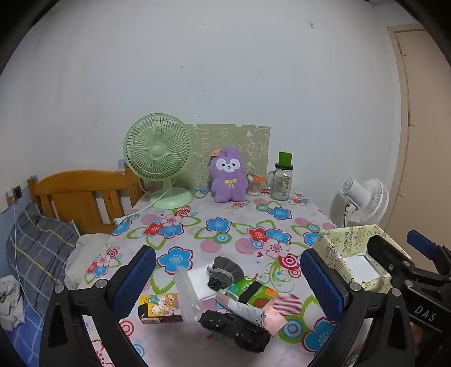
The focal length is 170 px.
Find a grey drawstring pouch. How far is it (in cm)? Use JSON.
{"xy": [224, 273], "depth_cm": 27.2}
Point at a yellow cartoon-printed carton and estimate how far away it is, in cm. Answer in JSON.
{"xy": [348, 240], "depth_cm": 31.4}
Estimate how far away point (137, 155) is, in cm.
46.4
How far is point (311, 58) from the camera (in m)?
0.553
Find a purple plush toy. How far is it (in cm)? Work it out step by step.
Location: (229, 185)
Edge pixels: (211, 176), (244, 173)
Size in the image = sqrt((244 - 211)^2 + (176 - 173)^2) = 33 px
Physical size: about 12.8 cm
Distance from the camera = focal length * physical size / size in the image = 170 * 12.8 / 33 = 65.9 cm
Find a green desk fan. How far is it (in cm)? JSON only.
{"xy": [158, 142], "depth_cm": 45.9}
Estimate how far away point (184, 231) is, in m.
0.471
